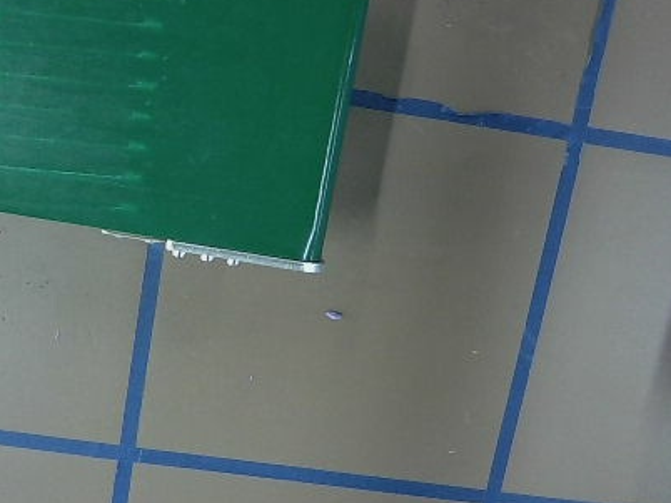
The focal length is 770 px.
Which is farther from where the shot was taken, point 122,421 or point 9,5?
point 122,421

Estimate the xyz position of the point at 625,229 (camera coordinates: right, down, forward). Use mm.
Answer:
(177, -13, 493)

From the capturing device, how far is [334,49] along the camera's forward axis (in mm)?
377

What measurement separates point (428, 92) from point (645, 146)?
13.8cm

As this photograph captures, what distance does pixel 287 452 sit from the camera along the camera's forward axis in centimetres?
49.3

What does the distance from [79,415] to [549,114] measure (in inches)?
13.37

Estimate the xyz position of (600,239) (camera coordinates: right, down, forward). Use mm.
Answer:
(162, -7, 492)

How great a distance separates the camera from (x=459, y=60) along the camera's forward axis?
457 mm

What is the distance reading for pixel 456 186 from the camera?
472 millimetres

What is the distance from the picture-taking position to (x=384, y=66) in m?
0.451

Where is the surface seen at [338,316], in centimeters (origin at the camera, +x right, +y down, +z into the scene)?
(0.1, 4.0, 47.9)

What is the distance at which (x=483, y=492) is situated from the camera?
518 mm

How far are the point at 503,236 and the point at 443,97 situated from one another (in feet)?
0.305

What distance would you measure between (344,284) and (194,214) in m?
0.128

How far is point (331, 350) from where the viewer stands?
19.02 inches

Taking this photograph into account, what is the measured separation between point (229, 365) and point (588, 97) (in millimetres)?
269

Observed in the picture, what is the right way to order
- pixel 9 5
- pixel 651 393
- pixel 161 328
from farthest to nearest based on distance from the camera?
pixel 651 393 → pixel 161 328 → pixel 9 5

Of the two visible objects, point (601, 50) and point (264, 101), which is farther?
point (601, 50)

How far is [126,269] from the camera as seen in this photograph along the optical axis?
45.5cm

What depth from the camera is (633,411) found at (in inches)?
20.47

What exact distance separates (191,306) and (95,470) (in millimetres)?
123

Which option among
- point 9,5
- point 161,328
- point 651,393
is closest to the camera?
point 9,5
